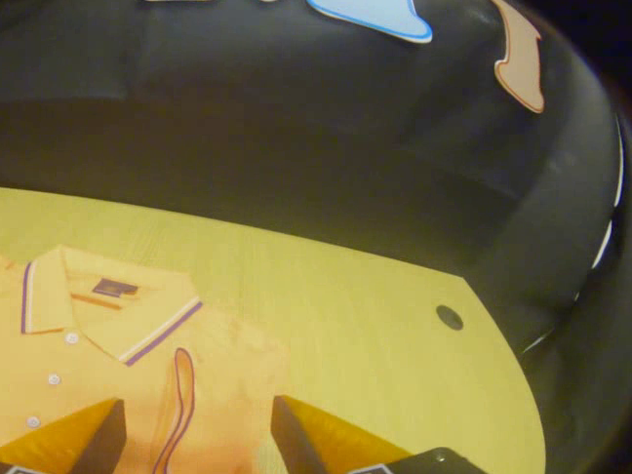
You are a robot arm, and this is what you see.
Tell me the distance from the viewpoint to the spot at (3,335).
Somewhere near 13.4 cm.

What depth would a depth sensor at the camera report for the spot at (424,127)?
Around 40.9 cm.

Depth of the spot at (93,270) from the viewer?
Close to 24.2 cm.

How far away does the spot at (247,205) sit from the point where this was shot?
The spot at (247,205) sits about 43.2 cm away.

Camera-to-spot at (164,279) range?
Around 27.9 cm.

